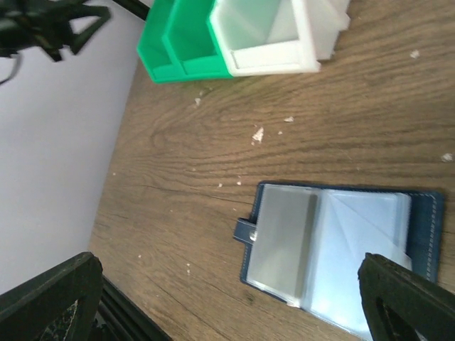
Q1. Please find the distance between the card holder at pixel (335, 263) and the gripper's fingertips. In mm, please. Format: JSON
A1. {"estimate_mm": 135}

